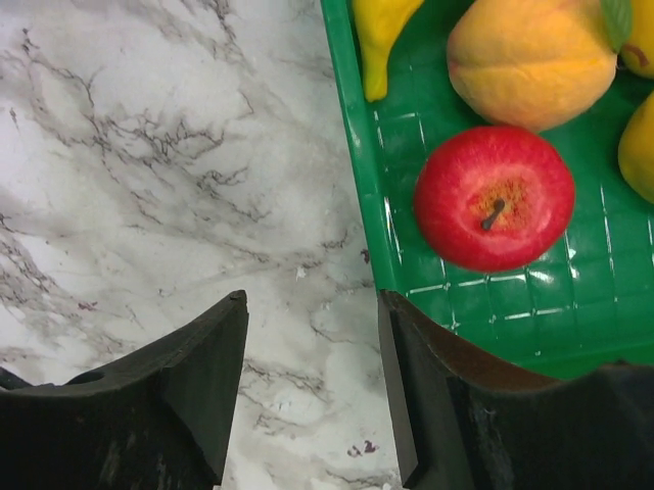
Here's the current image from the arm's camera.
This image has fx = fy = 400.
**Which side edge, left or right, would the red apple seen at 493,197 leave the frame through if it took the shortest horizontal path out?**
right

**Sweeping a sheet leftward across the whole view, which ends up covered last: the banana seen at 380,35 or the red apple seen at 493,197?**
the banana

